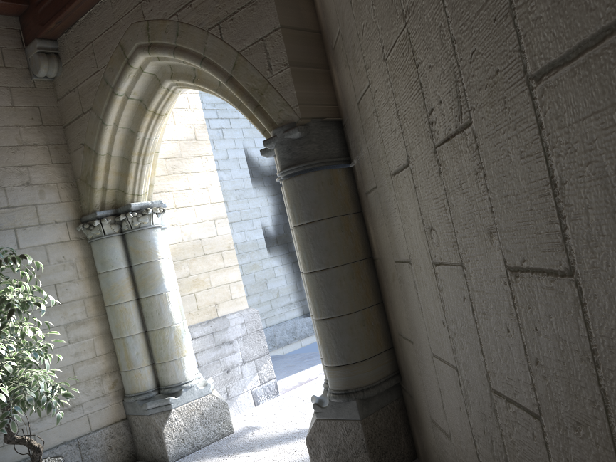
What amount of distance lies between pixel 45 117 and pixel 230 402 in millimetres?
2532

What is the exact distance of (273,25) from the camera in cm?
301

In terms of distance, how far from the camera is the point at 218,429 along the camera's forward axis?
437cm

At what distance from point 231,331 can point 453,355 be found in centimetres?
329

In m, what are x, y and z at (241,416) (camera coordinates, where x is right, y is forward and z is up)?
(-0.52, 4.91, -1.46)

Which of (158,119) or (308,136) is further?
(158,119)

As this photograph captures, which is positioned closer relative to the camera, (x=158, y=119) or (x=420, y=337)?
(x=420, y=337)

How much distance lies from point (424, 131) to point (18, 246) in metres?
3.12

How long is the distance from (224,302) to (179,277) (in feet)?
1.58

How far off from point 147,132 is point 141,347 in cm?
144

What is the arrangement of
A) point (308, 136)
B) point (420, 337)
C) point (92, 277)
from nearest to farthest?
point (420, 337)
point (308, 136)
point (92, 277)

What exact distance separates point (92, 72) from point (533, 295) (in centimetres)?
352

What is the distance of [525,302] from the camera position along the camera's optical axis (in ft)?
4.39

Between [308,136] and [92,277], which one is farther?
[92,277]

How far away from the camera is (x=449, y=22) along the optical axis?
142 centimetres

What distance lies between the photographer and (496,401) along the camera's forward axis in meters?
1.69

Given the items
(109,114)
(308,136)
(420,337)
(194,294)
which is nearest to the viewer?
(420,337)

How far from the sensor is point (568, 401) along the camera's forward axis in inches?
48.6

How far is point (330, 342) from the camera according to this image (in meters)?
2.99

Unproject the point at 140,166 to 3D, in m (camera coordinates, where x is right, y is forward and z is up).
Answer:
(-1.12, 4.22, 0.43)

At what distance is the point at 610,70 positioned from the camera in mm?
873

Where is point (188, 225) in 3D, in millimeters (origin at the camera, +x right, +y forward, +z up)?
(-958, 5026, 45)

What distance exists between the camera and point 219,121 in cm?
815
